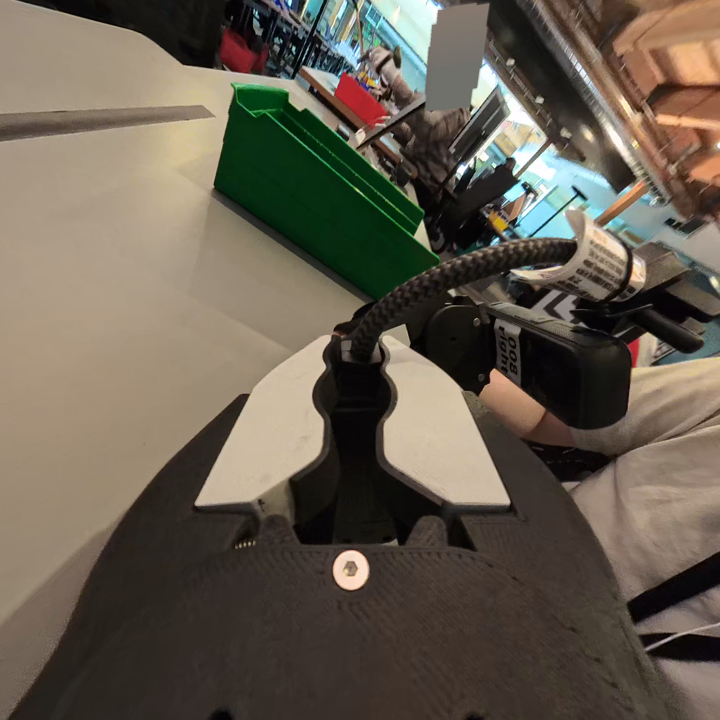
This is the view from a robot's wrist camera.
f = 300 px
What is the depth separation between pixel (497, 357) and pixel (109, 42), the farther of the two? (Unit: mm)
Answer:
It's 215 mm deeper.
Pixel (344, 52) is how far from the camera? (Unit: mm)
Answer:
Looks like 4444 mm.
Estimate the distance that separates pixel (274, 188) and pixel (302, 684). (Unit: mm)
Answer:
The distance is about 396 mm.
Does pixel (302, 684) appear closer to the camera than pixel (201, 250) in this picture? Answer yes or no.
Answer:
yes
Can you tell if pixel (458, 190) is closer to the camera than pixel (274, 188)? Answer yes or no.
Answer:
no
